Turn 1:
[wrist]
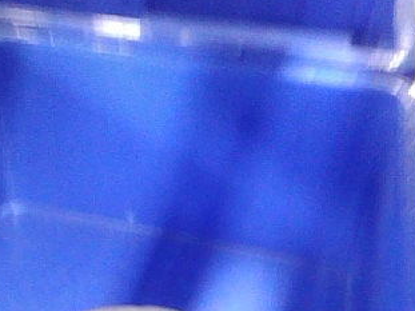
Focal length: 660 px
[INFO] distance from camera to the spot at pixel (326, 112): 0.439 m.
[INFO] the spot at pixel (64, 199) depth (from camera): 0.511 m.
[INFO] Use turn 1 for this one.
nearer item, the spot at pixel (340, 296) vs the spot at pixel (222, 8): The spot at pixel (340, 296).
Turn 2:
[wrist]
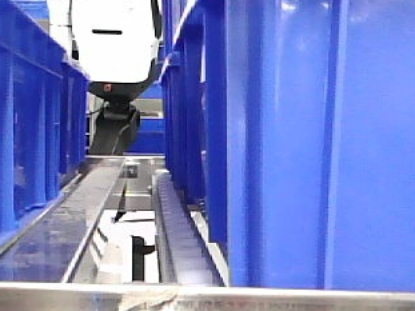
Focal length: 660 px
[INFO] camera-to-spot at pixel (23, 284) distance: 0.278 m.
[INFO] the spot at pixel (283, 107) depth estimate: 0.279 m.
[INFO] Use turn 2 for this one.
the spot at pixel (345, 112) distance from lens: 0.281 m.
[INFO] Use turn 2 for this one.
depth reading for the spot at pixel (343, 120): 0.281 m.
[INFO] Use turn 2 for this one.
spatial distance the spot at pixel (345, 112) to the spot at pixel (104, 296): 0.128 m.
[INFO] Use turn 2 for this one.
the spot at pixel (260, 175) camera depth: 0.281 m.
